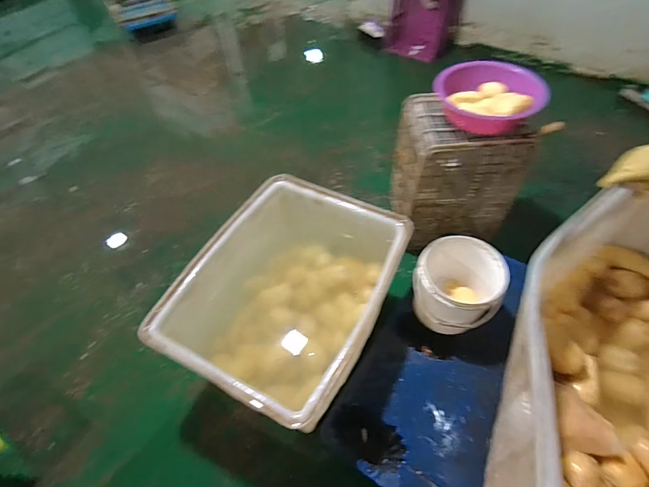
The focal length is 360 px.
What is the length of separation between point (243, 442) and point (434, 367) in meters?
0.814

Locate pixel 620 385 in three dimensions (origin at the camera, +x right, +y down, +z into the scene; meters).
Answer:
(0.797, 0.383, 0.969)

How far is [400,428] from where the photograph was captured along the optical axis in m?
1.161

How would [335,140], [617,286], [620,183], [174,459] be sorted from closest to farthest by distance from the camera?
[620,183], [617,286], [174,459], [335,140]

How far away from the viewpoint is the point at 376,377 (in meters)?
1.304

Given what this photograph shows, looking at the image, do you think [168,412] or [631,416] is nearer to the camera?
[631,416]

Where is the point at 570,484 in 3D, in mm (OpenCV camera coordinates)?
(537, 529, 779)

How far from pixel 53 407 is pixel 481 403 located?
1.589 metres

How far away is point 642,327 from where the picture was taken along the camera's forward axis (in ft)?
3.536

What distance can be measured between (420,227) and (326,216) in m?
0.427

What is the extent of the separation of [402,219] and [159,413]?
1214mm

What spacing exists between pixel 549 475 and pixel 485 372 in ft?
2.377

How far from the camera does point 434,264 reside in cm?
138.6

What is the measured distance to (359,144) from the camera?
2514mm

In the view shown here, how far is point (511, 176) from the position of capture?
1445mm

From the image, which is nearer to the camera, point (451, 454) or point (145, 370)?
point (451, 454)

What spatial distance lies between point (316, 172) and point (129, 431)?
1.901m

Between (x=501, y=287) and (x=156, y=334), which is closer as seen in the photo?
(x=156, y=334)

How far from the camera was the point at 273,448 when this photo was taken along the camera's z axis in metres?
1.441

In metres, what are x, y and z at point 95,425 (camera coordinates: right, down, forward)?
(-0.873, 0.694, 1.352)

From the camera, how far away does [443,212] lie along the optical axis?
1552mm

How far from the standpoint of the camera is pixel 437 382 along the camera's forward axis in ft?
4.008

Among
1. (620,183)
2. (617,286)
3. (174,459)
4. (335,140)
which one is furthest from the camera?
(335,140)
